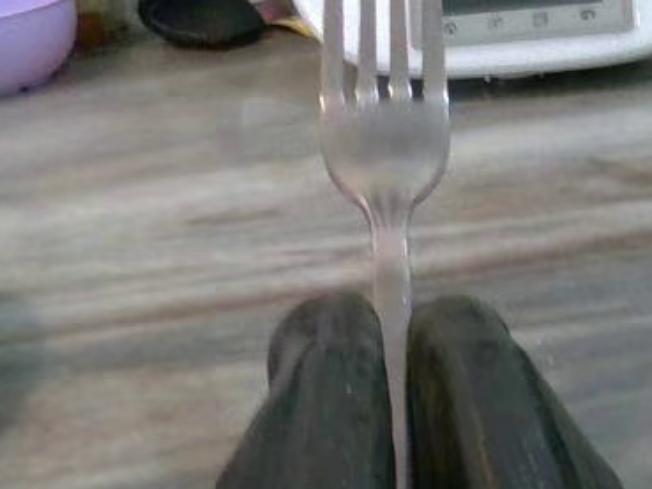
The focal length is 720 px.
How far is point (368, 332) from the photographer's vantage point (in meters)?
0.085

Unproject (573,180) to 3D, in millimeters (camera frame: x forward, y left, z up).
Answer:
(307, -106, 27)

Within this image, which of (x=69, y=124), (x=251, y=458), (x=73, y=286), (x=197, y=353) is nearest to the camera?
(x=251, y=458)

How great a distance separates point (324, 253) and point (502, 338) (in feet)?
0.649

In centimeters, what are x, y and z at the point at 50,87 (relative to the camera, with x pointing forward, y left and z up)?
(55.0, 20.9, 11.9)

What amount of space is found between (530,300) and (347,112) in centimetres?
12.8

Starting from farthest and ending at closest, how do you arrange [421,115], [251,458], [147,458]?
[147,458]
[421,115]
[251,458]

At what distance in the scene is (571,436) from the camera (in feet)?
0.221

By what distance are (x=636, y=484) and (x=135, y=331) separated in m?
0.163

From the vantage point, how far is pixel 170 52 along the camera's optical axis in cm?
59.6

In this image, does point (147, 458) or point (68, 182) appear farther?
point (68, 182)

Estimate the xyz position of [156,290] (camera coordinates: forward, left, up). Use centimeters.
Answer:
(26.8, 6.4, -1.7)

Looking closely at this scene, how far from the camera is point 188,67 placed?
0.546 m

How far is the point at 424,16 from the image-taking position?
0.457 ft

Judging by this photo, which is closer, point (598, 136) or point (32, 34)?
point (598, 136)

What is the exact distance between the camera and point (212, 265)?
0.279 meters

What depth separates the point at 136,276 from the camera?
279 mm

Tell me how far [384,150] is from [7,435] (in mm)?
148

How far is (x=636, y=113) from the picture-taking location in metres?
0.366

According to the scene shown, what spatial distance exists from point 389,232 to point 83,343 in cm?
15.7

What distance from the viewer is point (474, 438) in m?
0.065

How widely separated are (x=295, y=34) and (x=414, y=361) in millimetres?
544

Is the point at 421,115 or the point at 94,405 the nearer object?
the point at 421,115
